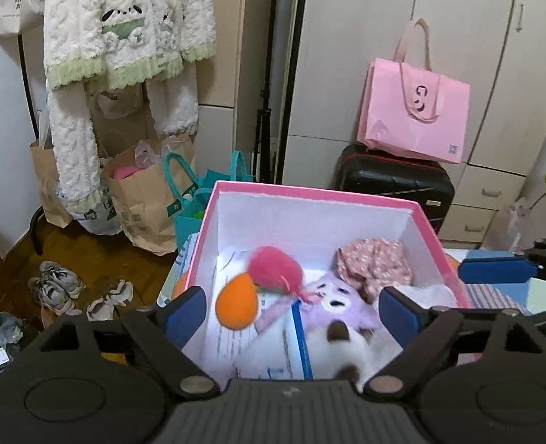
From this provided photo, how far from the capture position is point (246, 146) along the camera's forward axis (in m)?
1.278

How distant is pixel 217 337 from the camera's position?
0.288 metres

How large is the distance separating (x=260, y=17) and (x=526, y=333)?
47.54 inches

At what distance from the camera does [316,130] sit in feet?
3.324

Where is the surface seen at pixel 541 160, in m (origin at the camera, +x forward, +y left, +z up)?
(0.956, -1.085, 0.246)

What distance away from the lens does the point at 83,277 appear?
1.094m

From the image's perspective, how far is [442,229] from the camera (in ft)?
4.075

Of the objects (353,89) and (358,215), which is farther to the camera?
(353,89)

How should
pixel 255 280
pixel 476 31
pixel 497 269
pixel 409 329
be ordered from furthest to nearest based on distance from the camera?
1. pixel 476 31
2. pixel 255 280
3. pixel 497 269
4. pixel 409 329

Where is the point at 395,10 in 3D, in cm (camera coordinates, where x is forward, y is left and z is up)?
(74.2, -35.1, 61.8)

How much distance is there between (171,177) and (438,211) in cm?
81.1

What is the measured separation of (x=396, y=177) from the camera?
33.92 inches

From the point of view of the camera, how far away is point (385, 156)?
924 mm

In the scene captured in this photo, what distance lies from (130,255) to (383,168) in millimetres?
997

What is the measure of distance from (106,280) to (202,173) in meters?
0.577

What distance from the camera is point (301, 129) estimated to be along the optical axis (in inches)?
39.96

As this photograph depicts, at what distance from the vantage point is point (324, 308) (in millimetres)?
272

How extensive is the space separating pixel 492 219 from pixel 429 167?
593 millimetres

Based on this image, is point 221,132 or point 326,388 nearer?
point 326,388

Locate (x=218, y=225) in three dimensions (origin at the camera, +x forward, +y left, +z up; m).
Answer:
(0.326, 0.056, -0.003)

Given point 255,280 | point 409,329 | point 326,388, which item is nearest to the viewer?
point 326,388

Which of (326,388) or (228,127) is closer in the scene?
(326,388)

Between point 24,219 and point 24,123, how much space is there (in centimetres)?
40.2
